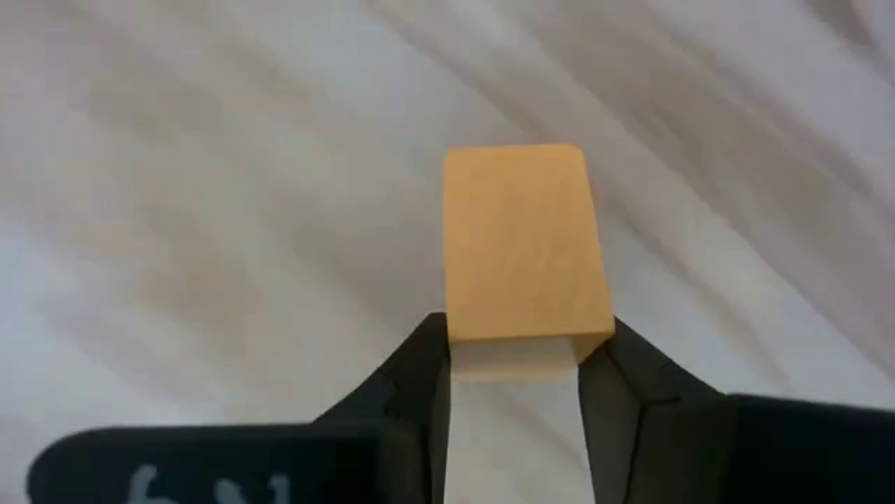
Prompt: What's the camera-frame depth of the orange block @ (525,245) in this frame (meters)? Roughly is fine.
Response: roughly 0.09m

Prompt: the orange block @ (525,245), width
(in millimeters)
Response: roughly 31mm

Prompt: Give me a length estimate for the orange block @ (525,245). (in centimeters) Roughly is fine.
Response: roughly 5cm

